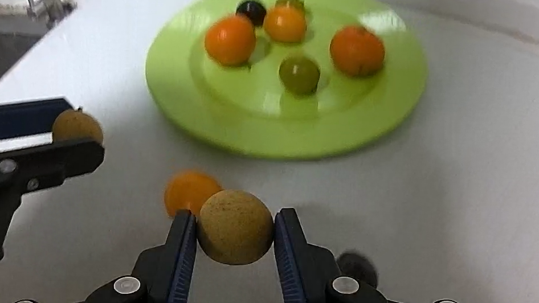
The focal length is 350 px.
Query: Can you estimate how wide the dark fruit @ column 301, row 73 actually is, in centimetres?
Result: Roughly 2.7 cm
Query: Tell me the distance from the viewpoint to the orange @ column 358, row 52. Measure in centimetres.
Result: Roughly 23.1 cm
